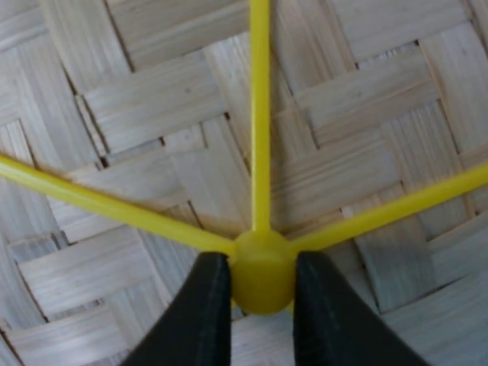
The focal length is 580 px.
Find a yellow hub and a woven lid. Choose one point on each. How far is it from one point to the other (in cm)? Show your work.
Yellow hub: pixel (262, 262), depth ≈ 12.1 cm
Woven lid: pixel (67, 49), depth ≈ 13.4 cm
Offset across the image ≈ 6.4 cm
Depth offset = 13.4 - 12.1 = 1.3 cm
Total distance = √(offset across the image² + depth offset²) = √(6.4² + 1.3²) = 6.5 cm
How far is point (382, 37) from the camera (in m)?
0.134
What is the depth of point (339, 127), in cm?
13.5
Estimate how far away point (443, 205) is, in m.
0.139
